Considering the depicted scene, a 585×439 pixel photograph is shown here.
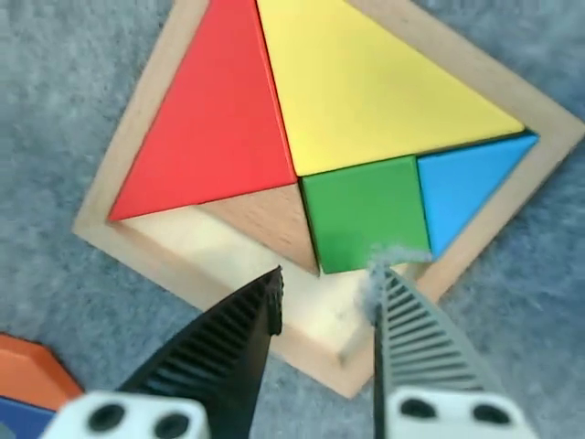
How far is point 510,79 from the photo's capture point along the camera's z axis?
0.117 metres

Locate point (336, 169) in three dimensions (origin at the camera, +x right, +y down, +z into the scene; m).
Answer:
(0.014, -0.016, 0.131)

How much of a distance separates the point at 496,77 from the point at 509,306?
8.0cm

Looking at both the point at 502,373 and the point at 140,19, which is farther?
the point at 502,373

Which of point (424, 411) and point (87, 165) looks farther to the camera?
point (87, 165)

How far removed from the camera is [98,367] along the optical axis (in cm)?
18.0

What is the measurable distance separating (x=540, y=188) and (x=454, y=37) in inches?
2.22

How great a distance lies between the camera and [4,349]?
17.1 cm

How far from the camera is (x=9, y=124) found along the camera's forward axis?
0.151 meters

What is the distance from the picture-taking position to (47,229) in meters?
0.162

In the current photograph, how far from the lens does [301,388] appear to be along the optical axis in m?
0.170

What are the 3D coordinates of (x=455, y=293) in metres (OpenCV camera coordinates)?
(0.059, 0.026, 0.149)

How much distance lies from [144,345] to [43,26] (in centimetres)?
12.4

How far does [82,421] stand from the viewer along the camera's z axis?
0.232 ft

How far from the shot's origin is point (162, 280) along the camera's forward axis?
0.156 m

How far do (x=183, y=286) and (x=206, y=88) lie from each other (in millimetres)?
74

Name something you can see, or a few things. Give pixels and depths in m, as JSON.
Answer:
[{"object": "tray", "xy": [128, 241], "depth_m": 0.149}]

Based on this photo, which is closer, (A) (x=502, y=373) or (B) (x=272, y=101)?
(B) (x=272, y=101)
